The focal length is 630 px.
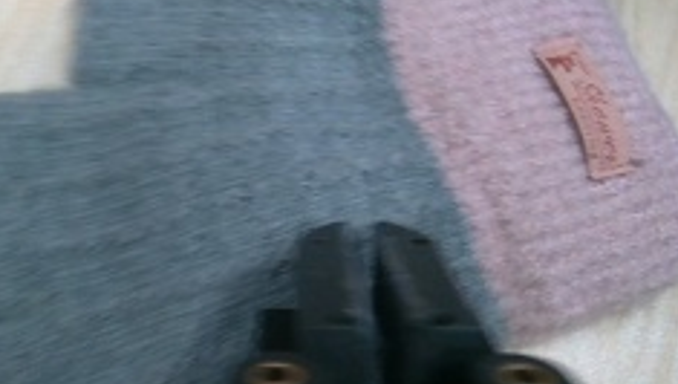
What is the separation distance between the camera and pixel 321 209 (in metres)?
0.098

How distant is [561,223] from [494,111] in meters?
0.026

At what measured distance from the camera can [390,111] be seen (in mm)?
125

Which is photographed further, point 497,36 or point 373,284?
point 497,36

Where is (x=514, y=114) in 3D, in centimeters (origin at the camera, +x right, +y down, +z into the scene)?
(3.4, -1.5, 12.7)

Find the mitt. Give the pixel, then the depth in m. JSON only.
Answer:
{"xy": [171, 194], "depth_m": 0.103}

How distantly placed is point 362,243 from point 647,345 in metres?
0.075

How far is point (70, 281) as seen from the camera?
0.100 metres

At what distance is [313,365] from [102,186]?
0.059 meters

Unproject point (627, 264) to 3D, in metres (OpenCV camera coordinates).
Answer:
(0.054, 0.014, 0.121)

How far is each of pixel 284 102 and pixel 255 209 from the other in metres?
0.021

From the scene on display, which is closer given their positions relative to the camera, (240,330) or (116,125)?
(240,330)

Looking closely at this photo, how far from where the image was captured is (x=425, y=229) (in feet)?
0.341

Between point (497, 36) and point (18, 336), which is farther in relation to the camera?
point (497, 36)

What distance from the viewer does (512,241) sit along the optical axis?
116mm

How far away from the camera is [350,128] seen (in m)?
0.111

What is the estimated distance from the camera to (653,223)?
0.123 meters

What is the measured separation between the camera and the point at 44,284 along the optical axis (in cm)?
10.5
